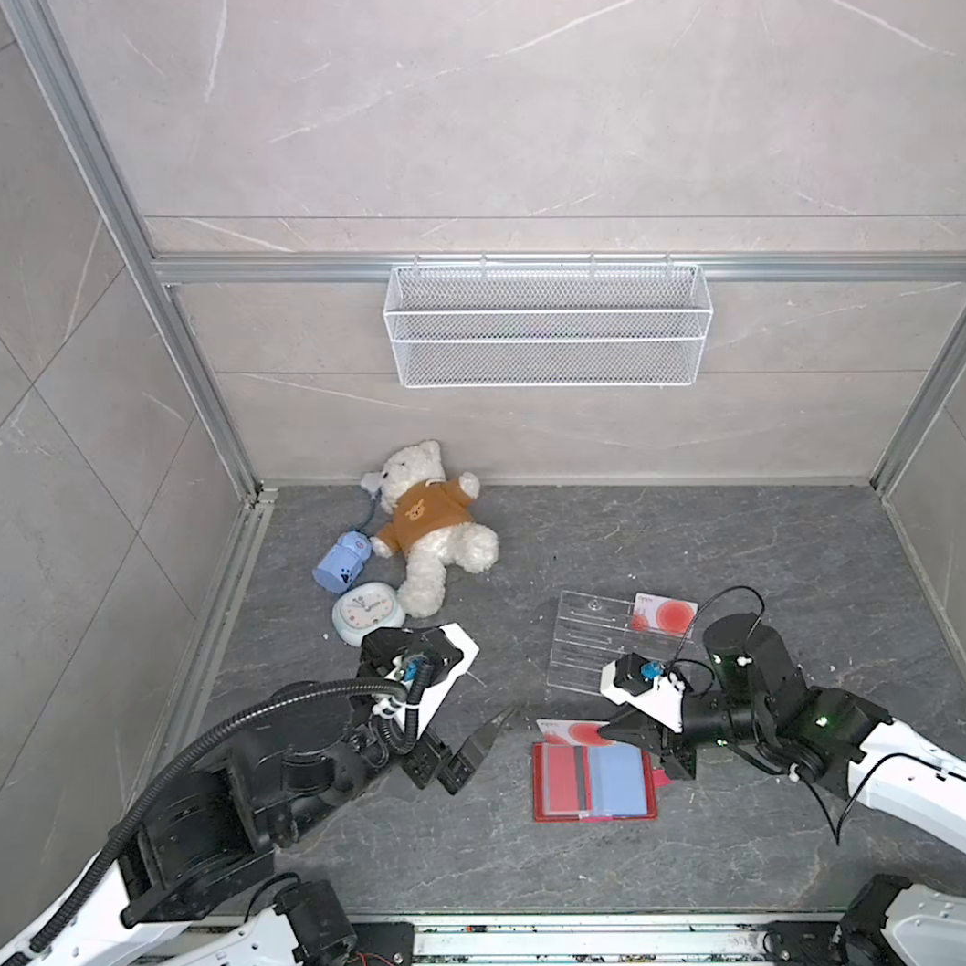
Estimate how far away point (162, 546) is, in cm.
95.7
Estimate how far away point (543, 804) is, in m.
0.858
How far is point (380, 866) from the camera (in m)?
0.815
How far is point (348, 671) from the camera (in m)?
0.989
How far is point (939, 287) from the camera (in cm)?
97.5
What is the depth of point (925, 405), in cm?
111.0
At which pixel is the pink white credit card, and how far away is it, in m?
(650, 613), 0.937 m
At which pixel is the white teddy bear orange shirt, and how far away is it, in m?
(427, 518), 1.072 m
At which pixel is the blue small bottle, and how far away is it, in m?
(339, 569), 1.046 m
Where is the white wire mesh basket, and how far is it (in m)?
(491, 333), 0.902 m
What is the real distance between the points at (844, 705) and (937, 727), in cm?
47.1
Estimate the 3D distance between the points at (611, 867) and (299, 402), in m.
0.862
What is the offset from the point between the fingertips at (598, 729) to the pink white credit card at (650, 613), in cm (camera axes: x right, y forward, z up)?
9.1, 19.6, 10.8
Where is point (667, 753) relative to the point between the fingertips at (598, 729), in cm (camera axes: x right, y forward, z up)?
5.8, -9.6, 0.3
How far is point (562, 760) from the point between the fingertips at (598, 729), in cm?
18.3
